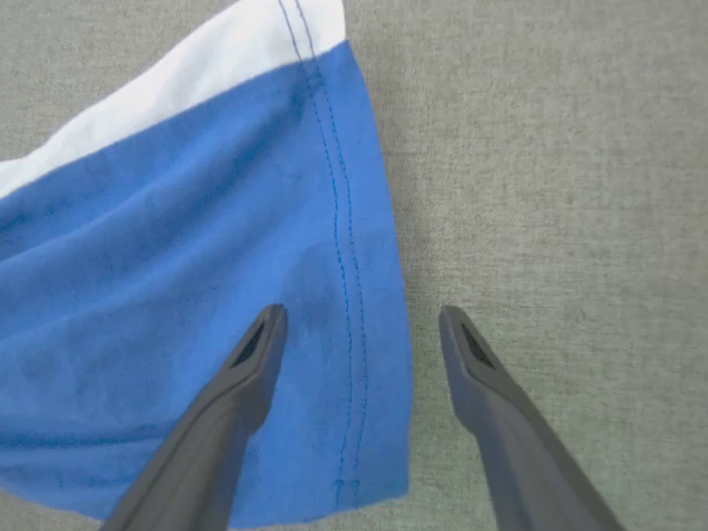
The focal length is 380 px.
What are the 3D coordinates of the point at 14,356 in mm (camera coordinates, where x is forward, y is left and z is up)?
(124, 113, -30)

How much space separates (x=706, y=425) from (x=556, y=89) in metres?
0.121

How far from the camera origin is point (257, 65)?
0.407ft

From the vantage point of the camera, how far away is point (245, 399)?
75 millimetres

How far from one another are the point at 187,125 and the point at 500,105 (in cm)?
10.8

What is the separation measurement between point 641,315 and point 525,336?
0.121 feet

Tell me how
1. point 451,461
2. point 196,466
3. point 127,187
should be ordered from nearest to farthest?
point 196,466, point 451,461, point 127,187

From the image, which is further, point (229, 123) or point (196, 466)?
point (229, 123)

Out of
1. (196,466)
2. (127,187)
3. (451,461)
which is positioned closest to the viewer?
(196,466)

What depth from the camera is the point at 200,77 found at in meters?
0.126

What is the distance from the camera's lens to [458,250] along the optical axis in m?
0.128

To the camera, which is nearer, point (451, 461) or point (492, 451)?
point (492, 451)

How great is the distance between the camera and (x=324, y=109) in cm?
12.6

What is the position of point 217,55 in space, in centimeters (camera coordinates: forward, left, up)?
(12.4, 4.3, 6.6)

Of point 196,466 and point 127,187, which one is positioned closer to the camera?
point 196,466

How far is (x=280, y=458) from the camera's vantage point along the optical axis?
4.58 inches

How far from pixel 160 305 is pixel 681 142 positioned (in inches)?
7.26

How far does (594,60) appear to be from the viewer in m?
0.137

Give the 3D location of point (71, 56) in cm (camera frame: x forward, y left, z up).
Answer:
(17.9, 12.9, 9.5)

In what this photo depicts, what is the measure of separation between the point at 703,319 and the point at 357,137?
0.407 feet

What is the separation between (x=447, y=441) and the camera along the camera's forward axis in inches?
4.52

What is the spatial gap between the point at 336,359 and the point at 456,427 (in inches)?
1.74

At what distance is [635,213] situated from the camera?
0.399 ft
